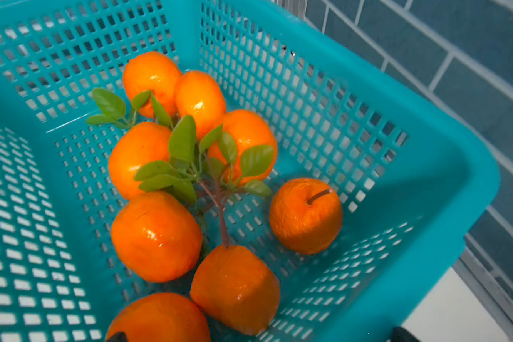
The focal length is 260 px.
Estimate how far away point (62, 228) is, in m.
0.22
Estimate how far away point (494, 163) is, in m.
0.14
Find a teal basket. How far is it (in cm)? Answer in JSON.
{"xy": [8, 284], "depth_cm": 14.4}
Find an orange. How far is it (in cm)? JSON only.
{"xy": [155, 231], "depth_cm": 16.6}
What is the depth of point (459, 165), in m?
0.14
